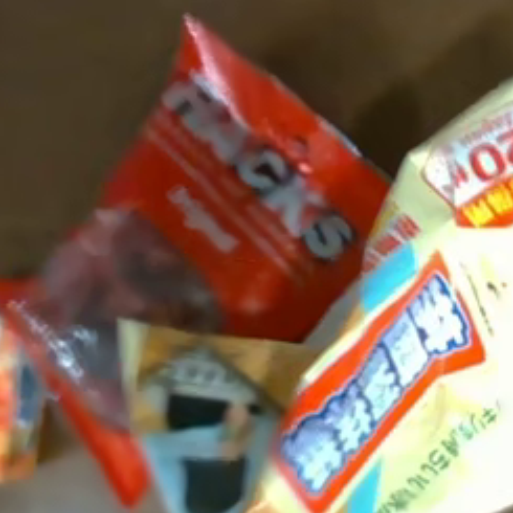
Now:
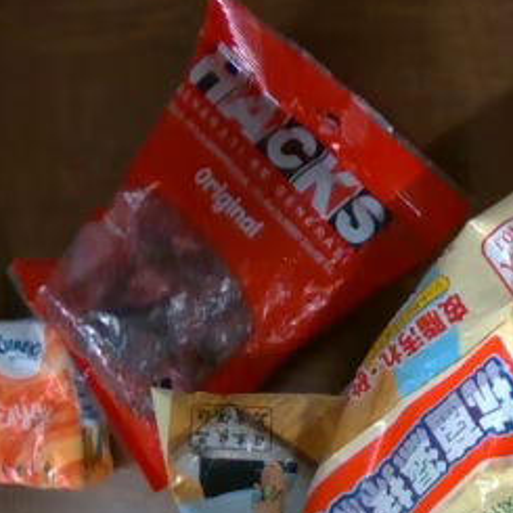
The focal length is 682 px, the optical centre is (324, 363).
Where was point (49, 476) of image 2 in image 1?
out of view
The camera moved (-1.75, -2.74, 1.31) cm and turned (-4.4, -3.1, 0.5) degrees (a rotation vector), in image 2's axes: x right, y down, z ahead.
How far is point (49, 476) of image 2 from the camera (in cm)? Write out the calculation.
Match in image 1: out of view, so can't triangulate
Depth by eye ≈ 29.7 cm
